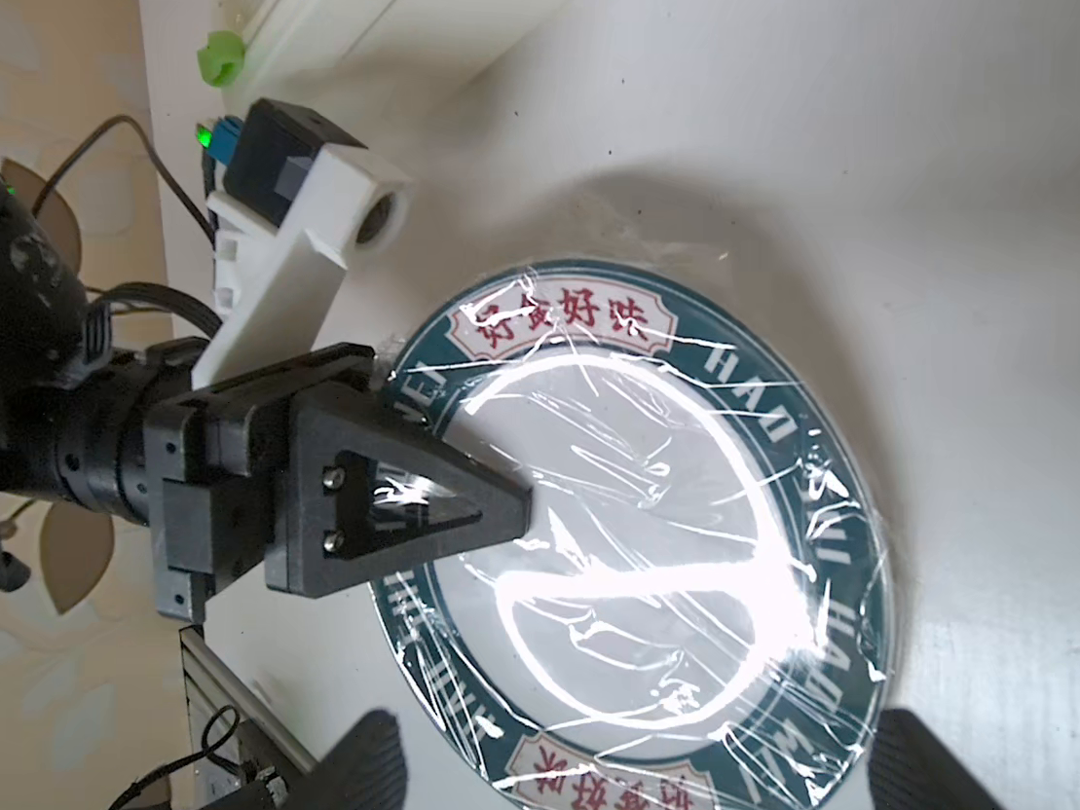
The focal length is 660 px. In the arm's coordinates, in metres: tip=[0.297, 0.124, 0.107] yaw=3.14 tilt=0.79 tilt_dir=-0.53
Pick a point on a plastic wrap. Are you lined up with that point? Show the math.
Plastic wrap: pixel (644, 662)
Going straight down, the gripper lands at: (865, 570)
Error right in the image ≈ -0.071 m
Error up in the image ≈ -0.048 m
Image right, in the arm's axes = (cos(yaw), sin(yaw)) = (cos(3.14), sin(3.14)) = (-1.000, 0.002)
Image up, in the arm's axes = (-sin(yaw), cos(yaw)) = (-0.002, -1.000)
Move = error right * image right + error up * image up = -0.071 * (-1.000, 0.002) + (-0.048) * (-0.002, -1.000) = (0.071, 0.048) m
Goal = tip + move = (0.297, 0.124) + (0.071, 0.048) = (0.368, 0.172) m
Distance to move = sqrt(0.071^2 + 0.048^2) = 0.086 m
Lined up (within 0.02 m)? 0.086 >= 0.02, so no
